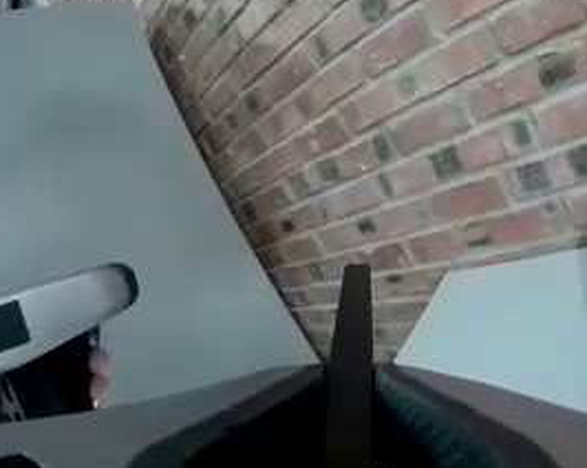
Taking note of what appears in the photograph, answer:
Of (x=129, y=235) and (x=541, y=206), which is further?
(x=129, y=235)

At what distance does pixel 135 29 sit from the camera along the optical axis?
0.616m

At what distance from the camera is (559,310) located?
0.294 metres

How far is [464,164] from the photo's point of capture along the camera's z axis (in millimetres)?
410

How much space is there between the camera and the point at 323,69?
483mm

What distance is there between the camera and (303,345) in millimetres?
749

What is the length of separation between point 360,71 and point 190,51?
0.421 metres

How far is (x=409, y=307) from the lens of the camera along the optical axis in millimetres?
602

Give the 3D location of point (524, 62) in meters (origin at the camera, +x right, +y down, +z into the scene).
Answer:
(0.264, -0.197, 0.301)

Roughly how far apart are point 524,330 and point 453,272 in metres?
0.200

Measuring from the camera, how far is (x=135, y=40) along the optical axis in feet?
2.017

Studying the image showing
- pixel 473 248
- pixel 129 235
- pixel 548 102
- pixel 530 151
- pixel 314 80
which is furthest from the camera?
pixel 129 235

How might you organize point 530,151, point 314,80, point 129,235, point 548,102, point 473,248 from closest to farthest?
point 548,102
point 530,151
point 473,248
point 314,80
point 129,235

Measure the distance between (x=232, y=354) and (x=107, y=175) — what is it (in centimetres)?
39.3

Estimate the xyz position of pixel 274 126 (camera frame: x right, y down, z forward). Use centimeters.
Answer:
(-3.8, -19.7, 60.5)

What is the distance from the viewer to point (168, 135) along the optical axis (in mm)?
638

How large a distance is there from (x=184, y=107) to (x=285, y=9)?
1.266 ft

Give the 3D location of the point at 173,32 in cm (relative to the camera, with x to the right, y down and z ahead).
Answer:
(-28.6, -44.4, 67.4)

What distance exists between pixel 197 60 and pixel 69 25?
0.266m

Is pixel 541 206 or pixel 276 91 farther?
pixel 276 91

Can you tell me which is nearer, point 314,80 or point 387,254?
point 314,80

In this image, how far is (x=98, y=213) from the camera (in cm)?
53.5

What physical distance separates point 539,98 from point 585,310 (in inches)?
9.80
